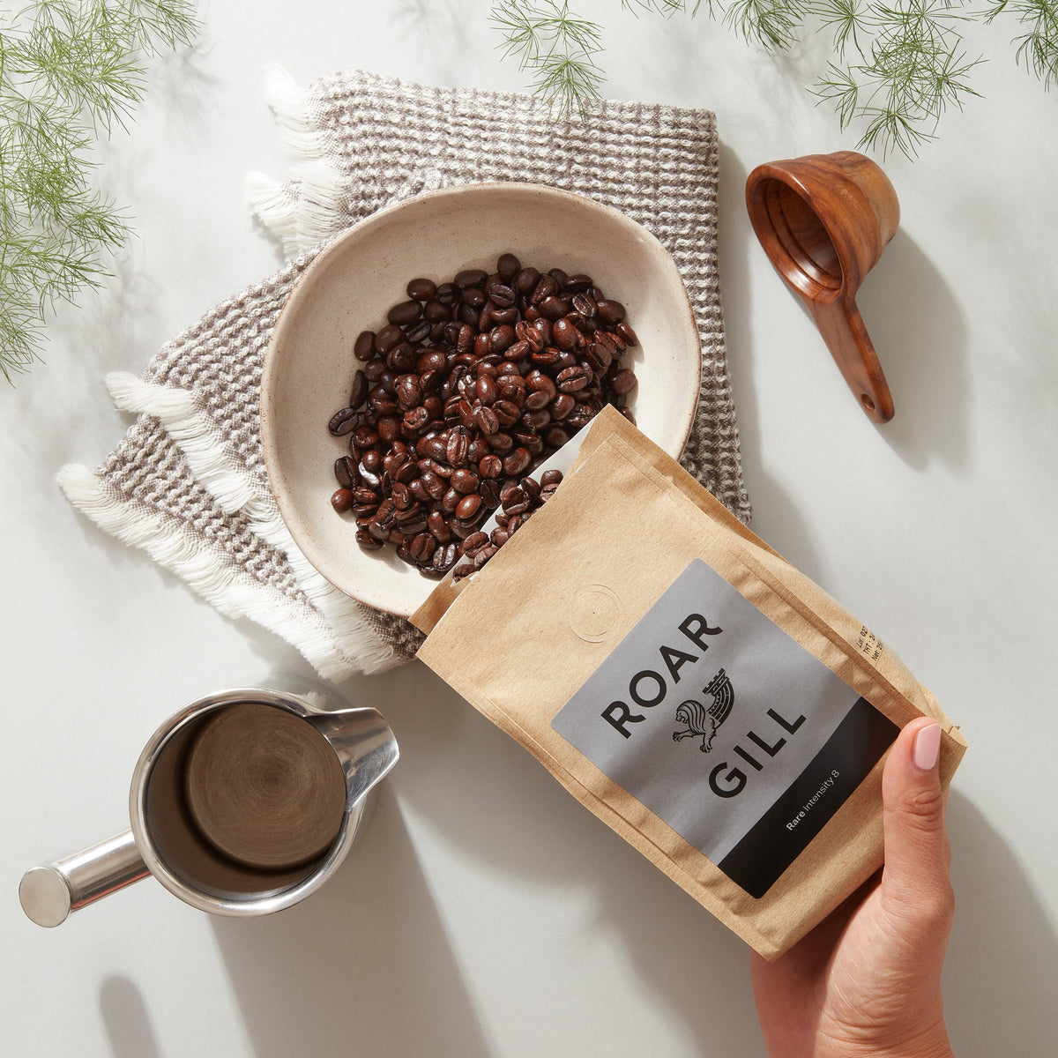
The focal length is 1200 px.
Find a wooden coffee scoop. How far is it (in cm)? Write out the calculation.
Pixel: (830, 249)
Endpoints: (805, 157), (875, 421)
Size in the image = sqrt((875 - 805)**2 + (421 - 157)**2) = 273 px
True size ~ 12.9 cm
Depth = focal length * true size / size in the image = 1200 * 12.9 / 273 = 56.7 cm
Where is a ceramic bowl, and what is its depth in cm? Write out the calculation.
Pixel: (439, 256)
Endpoints: (264, 456), (642, 227)
Size in the image = sqrt((642 - 264)**2 + (456 - 227)**2) = 442 px
True size ~ 19.9 cm
Depth = focal length * true size / size in the image = 1200 * 19.9 / 442 = 54.0 cm
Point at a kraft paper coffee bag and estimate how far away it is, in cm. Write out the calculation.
Pixel: (688, 688)
Endpoints: (523, 527), (869, 874)
Size in the image = sqrt((869 - 523)**2 + (874 - 527)**2) = 490 px
True size ~ 19.8 cm
Depth = focal length * true size / size in the image = 1200 * 19.8 / 490 = 48.5 cm
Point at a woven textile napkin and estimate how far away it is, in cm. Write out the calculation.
Pixel: (329, 191)
Endpoints: (138, 546), (673, 107)
Size in the image = sqrt((673 - 138)**2 + (546 - 107)**2) = 692 px
True size ~ 33.0 cm
Depth = focal length * true size / size in the image = 1200 * 33.0 / 692 = 57.2 cm
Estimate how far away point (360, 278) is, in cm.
54.6
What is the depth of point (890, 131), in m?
0.592
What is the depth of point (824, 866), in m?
0.493
